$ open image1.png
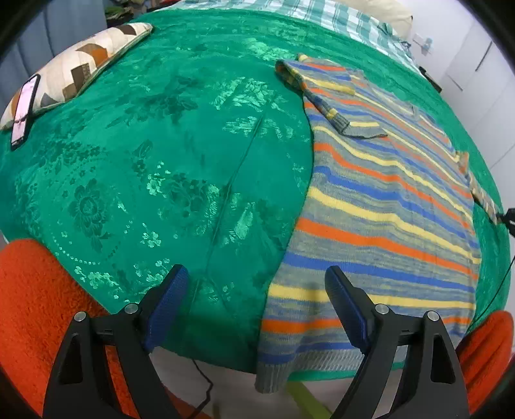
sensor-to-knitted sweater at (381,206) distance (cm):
17
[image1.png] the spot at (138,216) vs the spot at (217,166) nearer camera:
spot at (138,216)
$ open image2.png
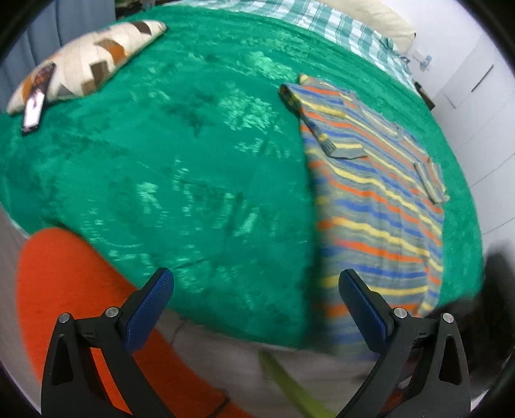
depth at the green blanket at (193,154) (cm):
21
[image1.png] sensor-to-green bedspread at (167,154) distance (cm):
16
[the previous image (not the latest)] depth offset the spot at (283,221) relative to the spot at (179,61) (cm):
-10
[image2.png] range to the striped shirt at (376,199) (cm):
26
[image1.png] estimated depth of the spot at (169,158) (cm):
16
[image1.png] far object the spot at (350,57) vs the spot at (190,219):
spot at (350,57)
